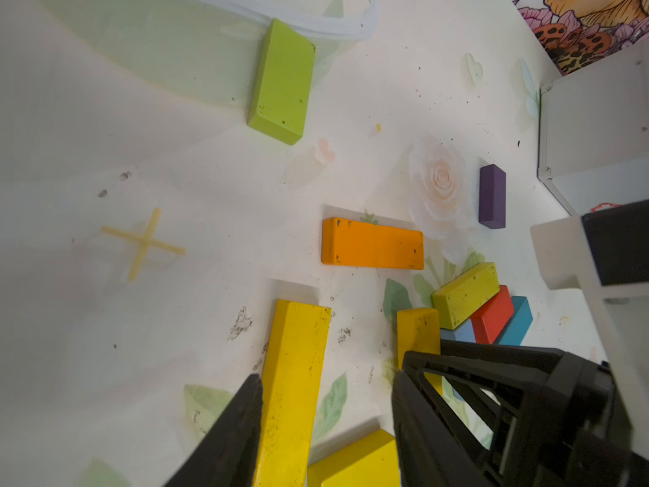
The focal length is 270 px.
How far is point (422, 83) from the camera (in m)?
0.259
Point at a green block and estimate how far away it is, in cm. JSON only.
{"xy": [282, 82], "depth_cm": 15.8}
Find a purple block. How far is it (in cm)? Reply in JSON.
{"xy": [492, 195], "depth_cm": 28.9}
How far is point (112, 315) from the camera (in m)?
0.116
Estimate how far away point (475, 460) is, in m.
0.149
